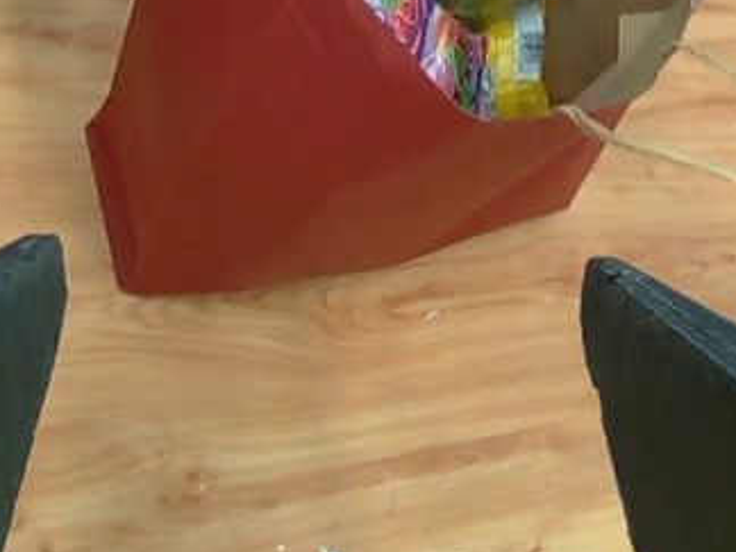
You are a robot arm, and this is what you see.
**Question:** Which lateral direction in the image, right or left, should the dark red paper bag at (276, 146) be shifted to align with the gripper?
A. right
B. left
**Answer:** A

**Question:** Would the fingertips stop short of being level with the dark red paper bag at (276, 146) if the gripper moved 40 centimeters the way it points?
A. Yes
B. No
**Answer:** B

